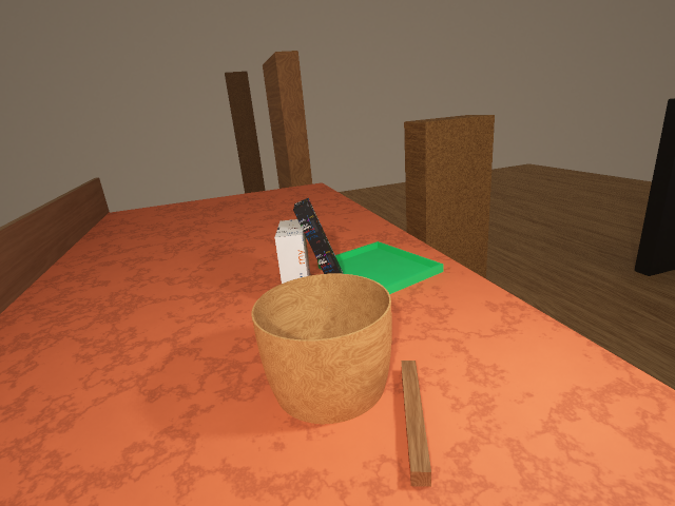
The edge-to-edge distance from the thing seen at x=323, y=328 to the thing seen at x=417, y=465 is 2 cm.
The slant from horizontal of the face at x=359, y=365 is 88°.
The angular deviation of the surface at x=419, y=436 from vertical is 90°.
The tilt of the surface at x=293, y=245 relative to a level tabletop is 90°.
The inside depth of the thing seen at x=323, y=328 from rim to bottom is 13 cm.
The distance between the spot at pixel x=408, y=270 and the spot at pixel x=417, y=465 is 55 cm.
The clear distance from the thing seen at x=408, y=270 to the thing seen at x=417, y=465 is 24 cm.
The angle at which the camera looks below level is 21°.
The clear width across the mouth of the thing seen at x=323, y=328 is 18 cm.
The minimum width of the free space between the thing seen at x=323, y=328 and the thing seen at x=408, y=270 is 18 cm.
